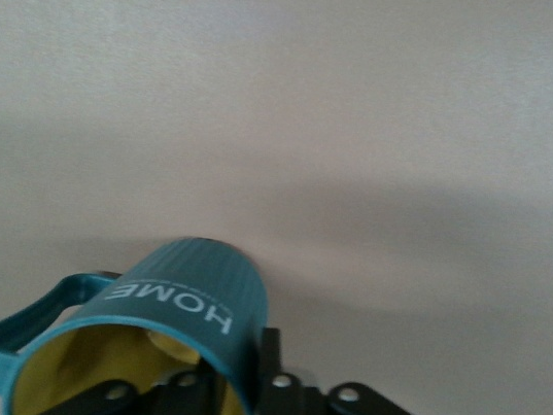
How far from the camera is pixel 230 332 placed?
13.7 cm

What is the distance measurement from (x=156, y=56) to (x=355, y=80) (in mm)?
98

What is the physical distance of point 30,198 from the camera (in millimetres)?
209

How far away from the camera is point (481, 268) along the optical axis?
0.216m

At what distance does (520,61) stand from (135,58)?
187mm

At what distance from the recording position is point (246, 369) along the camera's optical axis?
0.132 metres

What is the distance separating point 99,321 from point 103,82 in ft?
0.414

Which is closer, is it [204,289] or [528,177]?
[204,289]

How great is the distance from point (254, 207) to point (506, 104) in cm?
13.6

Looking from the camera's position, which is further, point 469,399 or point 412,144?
point 469,399

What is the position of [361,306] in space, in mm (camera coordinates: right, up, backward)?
(47, -55, -222)

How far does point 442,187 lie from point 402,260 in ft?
0.142

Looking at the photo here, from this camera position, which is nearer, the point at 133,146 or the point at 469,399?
the point at 133,146

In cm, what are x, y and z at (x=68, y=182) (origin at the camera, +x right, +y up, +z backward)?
(-10.9, 1.3, -20.7)

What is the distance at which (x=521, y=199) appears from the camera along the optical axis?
0.681 ft

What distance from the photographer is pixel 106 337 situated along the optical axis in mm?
185

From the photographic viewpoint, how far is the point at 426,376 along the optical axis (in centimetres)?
23.1

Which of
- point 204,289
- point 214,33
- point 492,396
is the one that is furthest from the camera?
point 492,396

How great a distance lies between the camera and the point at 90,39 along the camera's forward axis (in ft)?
0.628

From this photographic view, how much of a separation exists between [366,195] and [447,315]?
0.084 meters

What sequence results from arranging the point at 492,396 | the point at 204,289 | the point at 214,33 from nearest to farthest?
the point at 204,289, the point at 214,33, the point at 492,396

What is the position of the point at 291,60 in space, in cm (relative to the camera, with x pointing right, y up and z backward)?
(0.7, 7.1, -19.3)

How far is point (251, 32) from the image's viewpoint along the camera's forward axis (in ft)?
0.624
